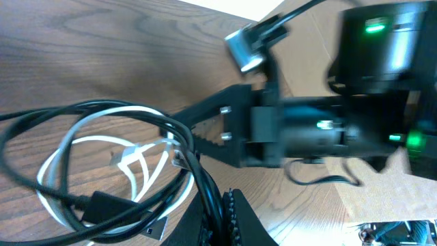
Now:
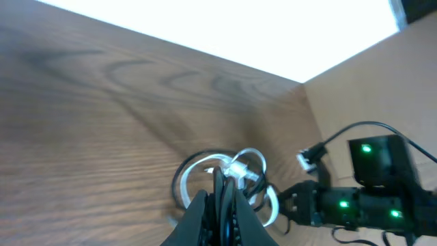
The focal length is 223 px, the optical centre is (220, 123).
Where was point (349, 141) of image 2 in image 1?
moved
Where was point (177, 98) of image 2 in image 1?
[80, 44]
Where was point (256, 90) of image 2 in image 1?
[199, 30]
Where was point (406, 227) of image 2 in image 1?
moved
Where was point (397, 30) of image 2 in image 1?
out of view
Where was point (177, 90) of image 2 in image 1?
[80, 34]
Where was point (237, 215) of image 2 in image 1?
on the gripper
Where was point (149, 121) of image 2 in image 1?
[37, 77]
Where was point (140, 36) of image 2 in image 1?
out of view
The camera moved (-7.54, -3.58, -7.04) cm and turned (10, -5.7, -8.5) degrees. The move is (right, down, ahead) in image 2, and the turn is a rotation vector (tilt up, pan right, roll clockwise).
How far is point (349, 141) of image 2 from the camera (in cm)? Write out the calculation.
In image 1: it moved, so can't triangulate
Depth ~ 31.2 cm
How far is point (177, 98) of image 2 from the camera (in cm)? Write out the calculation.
In image 1: (80, 44)
Lens distortion: small
With the camera's turn undone = (80, 44) rotated by (-10, 5.7, 8.5) degrees = (124, 72)
Shift in x = 124 - 177 = -53 px
Pixels from centre = 124 - 220 = -96 px
Depth = (focal length * move right - pixels from centre * move ahead) / shift = (223 * (-7.54) - (-96) * (-7.04)) / (-53) = (-1681.42 - 675.84) / (-53) = -2357.26 / (-53) = 44.5 cm
